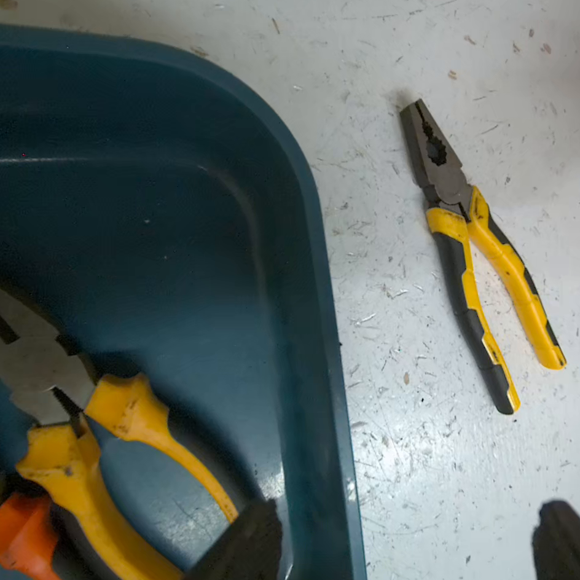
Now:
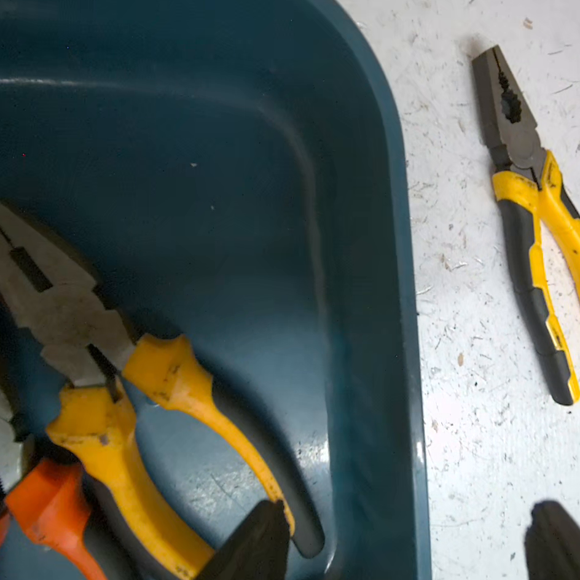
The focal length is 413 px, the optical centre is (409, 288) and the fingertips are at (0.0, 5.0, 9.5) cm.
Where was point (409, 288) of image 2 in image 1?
[331, 324]
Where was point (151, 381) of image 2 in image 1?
[111, 416]
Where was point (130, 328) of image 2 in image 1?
[91, 370]
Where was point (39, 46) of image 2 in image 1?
[4, 133]
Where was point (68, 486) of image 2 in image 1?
[37, 515]
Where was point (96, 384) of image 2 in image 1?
[60, 422]
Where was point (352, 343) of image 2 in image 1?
[298, 371]
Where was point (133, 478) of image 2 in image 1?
[96, 504]
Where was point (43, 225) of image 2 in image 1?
[10, 285]
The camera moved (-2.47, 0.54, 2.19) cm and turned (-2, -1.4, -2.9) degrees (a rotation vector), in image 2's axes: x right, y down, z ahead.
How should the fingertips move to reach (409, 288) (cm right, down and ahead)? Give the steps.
Same point in image 1: (331, 324)
Lens distortion: small
Without the rotation = (331, 324) rotated by (2, 1.4, 2.9) degrees = (340, 306)
Shift in x = 340 - 409 = -69 px
Pixels from centre = 340 - 409 = -69 px
Depth = (focal length * move right - pixels from centre * move ahead) / shift = (413 * (-2.47) - (-69) * 2.19) / (-69) = (-1020.11 - (-151.11)) / (-69) = -869 / (-69) = 12.6 cm
Right of the camera = (x - centre x) * depth / focal length = (409 - 409) * 12.6 / 413 = 0.0 cm
Down from the camera = (y - centre y) * depth / focal length = (288 - 288) * 12.6 / 413 = 0.0 cm
From the fingertips = (right, down, depth) - fingertips = (0.0, 0.0, 12.6) - (0.0, 5.0, 9.5) = (0.0, -5.0, 3.1) cm
Between the fingers? no
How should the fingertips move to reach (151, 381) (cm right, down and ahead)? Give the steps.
Same point in image 1: (111, 416)
Lens distortion: small
Without the rotation = (111, 416) rotated by (2, 1.4, 2.9) degrees = (123, 384)
Shift in x = 123 - 151 = -28 px
Pixels from centre = 123 - 409 = -286 px
Depth = (focal length * move right - pixels from centre * move ahead) / shift = (413 * (-2.47) - (-286) * 2.19) / (-28) = (-1020.11 - (-626.34)) / (-28) = -393.77 / (-28) = 14.1 cm
Right of the camera: about -8.8 cm
Down from the camera: about 3.0 cm
From the fingertips = (right, down, depth) - fingertips = (-8.8, 3.0, 14.1) - (0.0, 5.0, 9.5) = (-8.8, -2.0, 4.6) cm
Between the fingers? no
